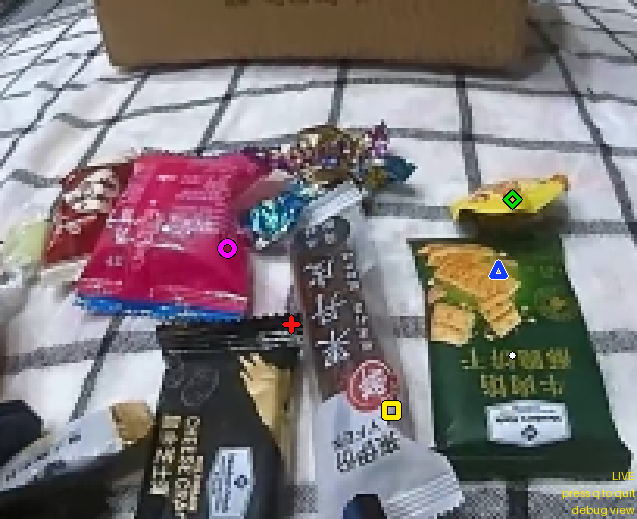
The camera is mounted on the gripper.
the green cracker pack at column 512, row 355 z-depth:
14.3 cm
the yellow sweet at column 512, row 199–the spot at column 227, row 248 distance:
9.1 cm
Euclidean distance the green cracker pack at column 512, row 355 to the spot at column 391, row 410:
3.7 cm
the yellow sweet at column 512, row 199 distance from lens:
17.7 cm
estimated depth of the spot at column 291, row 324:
15.8 cm
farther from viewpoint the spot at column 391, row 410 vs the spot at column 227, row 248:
The spot at column 227, row 248
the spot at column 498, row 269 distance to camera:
16.7 cm
